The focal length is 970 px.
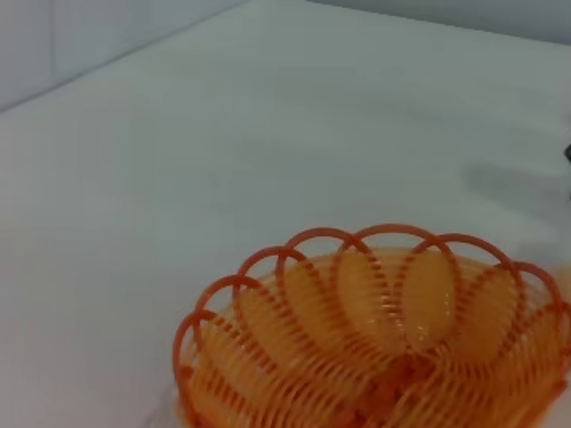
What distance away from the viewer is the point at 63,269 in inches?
18.86

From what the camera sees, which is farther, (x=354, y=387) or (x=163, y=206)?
(x=163, y=206)

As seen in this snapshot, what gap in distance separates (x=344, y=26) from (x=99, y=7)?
0.898 feet

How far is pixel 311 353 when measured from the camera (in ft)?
1.31

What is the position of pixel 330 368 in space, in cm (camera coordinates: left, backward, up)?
(-1.8, -39.4, -6.2)

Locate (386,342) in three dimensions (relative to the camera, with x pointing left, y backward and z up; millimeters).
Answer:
(-42, -414, -54)

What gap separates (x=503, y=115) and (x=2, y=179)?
14.53 inches

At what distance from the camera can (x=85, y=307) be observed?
451 mm

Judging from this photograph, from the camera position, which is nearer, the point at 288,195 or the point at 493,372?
the point at 493,372

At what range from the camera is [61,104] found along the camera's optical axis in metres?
0.67

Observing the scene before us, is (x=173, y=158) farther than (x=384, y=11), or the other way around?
(x=384, y=11)

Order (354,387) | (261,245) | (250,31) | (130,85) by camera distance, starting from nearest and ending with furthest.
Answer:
(354,387)
(261,245)
(130,85)
(250,31)

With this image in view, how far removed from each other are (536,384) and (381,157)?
288 millimetres

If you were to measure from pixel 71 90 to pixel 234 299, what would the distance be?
364mm

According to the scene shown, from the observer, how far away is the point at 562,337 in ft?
1.29

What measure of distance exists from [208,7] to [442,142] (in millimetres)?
312

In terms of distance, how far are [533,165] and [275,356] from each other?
1.055ft

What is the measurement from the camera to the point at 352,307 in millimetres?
421

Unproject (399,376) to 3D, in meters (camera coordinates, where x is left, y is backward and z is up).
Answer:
(-0.045, -0.393, -0.065)

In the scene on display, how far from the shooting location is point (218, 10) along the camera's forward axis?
2.952ft

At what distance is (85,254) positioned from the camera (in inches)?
19.43

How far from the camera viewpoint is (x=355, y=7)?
984mm

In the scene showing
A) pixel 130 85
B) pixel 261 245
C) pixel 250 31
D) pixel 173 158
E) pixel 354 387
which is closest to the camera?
pixel 354 387
